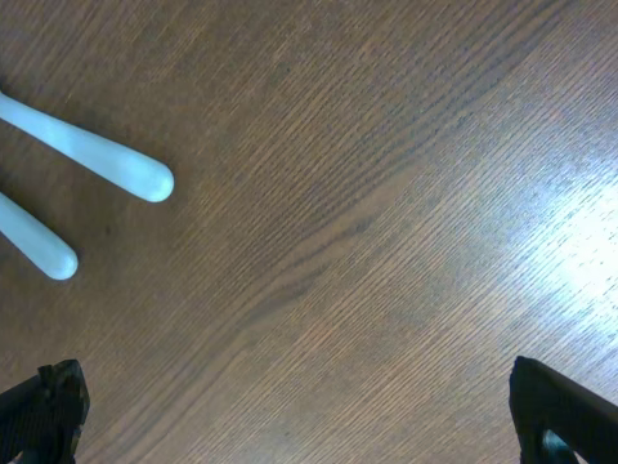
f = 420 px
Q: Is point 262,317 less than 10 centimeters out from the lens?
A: no
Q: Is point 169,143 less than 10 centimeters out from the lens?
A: no
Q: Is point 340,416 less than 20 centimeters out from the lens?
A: no
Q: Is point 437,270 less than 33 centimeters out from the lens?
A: yes
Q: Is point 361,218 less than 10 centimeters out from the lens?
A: no
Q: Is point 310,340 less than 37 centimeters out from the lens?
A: yes
